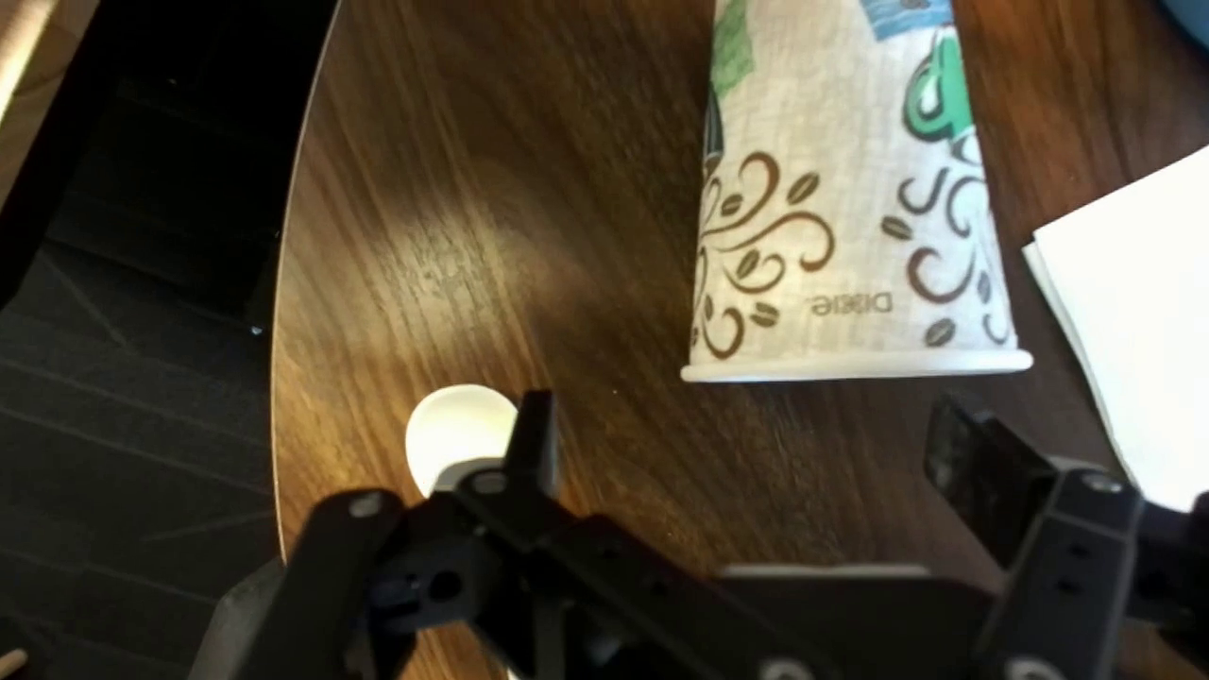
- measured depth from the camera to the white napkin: 0.243 m
